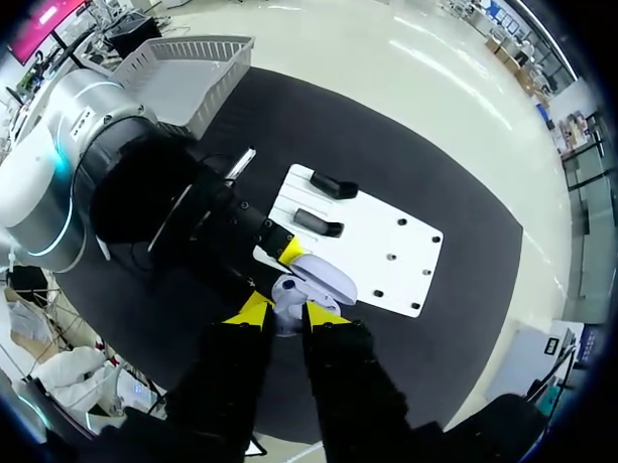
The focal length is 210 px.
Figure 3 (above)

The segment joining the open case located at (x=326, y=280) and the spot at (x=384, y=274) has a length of 8.8 inches.
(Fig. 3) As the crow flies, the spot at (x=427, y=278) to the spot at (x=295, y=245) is 11.6 inches.
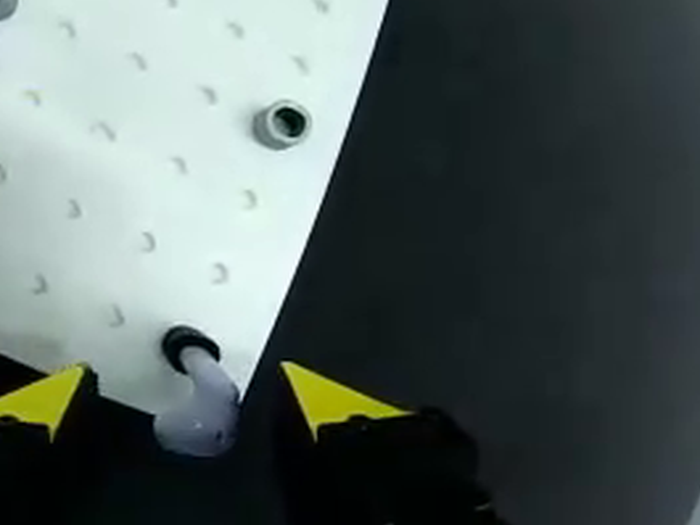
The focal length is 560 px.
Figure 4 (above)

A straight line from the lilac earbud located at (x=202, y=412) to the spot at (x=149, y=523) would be 2.3 inches long.
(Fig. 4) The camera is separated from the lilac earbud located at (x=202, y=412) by 4.2 inches.
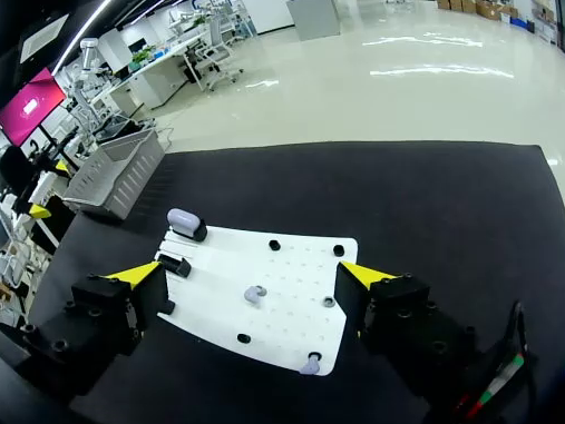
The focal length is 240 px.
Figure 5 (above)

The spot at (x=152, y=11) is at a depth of 151.4 inches.
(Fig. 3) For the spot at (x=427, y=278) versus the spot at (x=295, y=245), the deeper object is the spot at (x=427, y=278).
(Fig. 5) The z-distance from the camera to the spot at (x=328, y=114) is 67.6 inches.
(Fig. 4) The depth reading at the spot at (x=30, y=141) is 4.5 inches.
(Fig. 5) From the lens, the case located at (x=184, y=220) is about 11.8 inches away.
